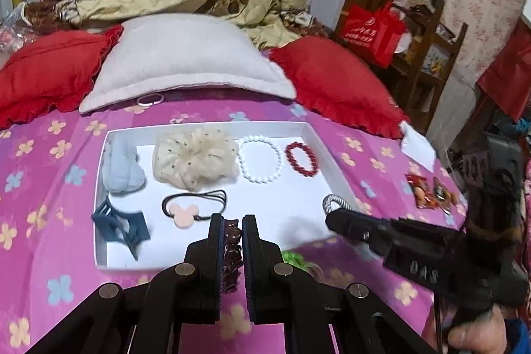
Suppose the image is cut down the middle and the two halves trade places. Would the pale blue clip then sit in the right-hand half? Yes
Would the pale blue clip sit on the left once the photo is rotated through 180 degrees? No
